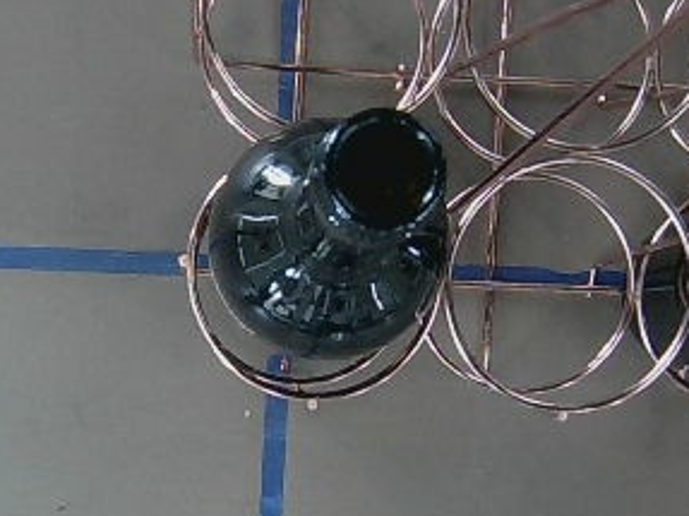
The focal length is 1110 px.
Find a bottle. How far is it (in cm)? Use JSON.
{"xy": [356, 169], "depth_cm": 22.9}
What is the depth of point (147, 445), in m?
0.489
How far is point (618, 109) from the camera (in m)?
0.480
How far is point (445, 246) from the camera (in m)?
0.327
